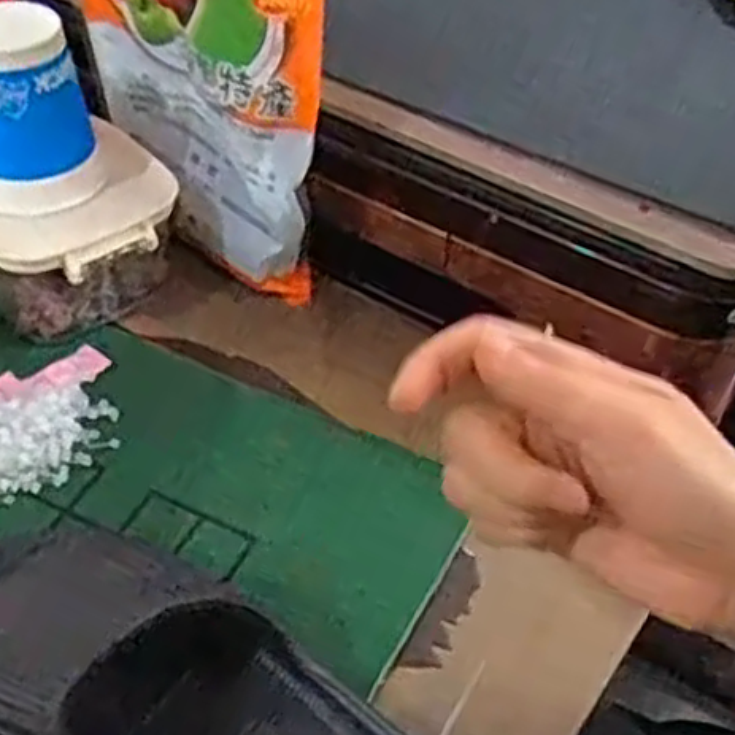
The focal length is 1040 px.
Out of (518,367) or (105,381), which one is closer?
(518,367)

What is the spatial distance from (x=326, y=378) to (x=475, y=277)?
9.9cm

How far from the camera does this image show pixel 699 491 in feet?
1.020

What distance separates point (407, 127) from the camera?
1.789 feet

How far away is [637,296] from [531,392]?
0.713 feet

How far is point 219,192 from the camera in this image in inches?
23.40

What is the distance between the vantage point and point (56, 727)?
0.360 m

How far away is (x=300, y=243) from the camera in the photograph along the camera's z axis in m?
0.586

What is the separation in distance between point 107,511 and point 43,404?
0.062 metres

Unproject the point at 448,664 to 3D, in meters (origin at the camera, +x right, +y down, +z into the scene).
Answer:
(0.035, 0.129, 0.442)

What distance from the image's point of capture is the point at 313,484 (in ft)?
1.620

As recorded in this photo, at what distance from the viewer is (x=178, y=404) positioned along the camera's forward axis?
529mm

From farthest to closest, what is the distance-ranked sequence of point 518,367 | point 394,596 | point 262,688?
point 394,596, point 262,688, point 518,367

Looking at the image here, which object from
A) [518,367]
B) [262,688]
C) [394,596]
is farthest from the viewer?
[394,596]

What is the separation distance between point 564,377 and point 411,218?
0.268m

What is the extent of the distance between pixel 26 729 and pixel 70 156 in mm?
298

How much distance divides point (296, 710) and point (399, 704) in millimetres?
59

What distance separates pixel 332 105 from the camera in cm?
56.2

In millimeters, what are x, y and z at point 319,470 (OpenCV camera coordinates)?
(-23, 50, 500)

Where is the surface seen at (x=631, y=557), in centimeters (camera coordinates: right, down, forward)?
(8.6, 6.2, 33.3)

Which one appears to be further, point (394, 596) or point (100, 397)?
point (100, 397)

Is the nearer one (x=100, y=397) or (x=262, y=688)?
(x=262, y=688)

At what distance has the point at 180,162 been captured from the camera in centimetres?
60.6
